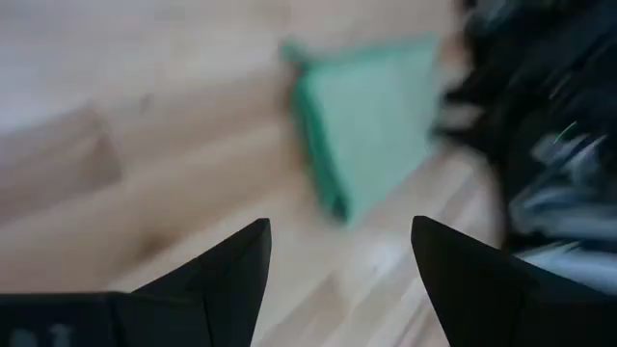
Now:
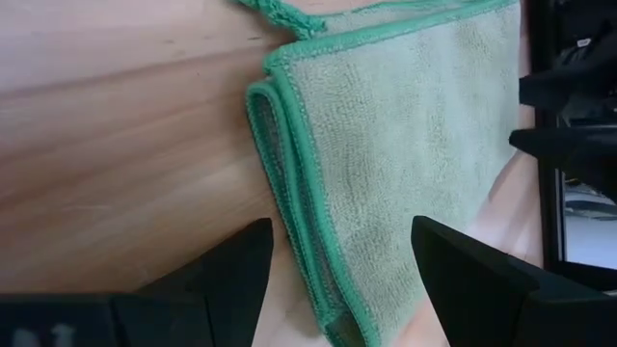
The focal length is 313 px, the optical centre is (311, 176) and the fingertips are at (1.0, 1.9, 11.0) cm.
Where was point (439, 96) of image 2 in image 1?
[387, 99]
